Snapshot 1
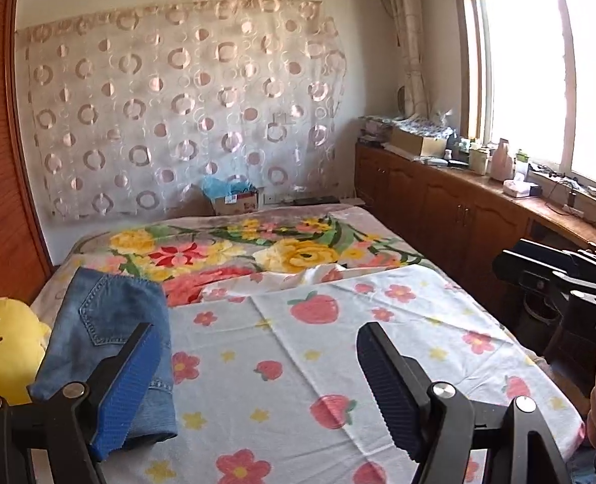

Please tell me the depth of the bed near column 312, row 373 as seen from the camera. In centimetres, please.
35.9 centimetres
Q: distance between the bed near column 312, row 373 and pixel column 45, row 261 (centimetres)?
124.0 centimetres
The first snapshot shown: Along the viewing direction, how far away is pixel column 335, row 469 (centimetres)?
24.3 centimetres
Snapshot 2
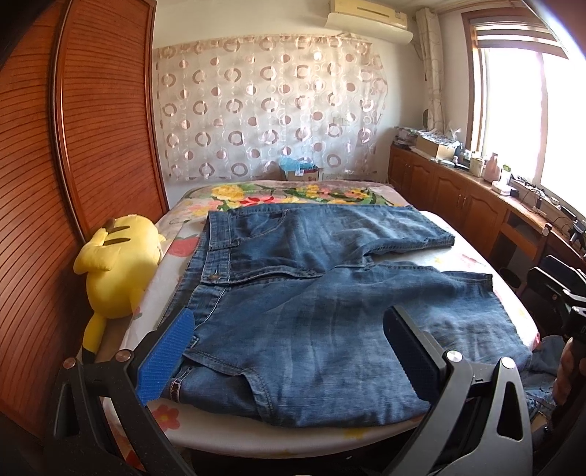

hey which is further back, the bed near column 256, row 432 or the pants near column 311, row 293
The pants
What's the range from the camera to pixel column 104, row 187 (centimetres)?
63.9 centimetres
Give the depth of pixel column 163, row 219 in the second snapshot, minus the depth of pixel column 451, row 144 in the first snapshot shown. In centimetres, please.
-75.6 centimetres
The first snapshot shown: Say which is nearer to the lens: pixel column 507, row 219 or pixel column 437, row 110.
Pixel column 507, row 219
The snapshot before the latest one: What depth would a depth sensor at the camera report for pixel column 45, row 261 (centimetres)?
98.8 centimetres
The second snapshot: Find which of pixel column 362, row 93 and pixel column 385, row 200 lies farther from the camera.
Pixel column 362, row 93
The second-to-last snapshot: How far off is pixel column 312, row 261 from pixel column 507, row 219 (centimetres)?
94.9 centimetres
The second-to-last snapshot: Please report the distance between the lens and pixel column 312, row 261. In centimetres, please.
117.3 centimetres
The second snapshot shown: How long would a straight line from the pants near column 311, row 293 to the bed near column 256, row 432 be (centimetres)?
17.0 centimetres
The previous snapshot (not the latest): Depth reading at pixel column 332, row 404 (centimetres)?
31.6 centimetres
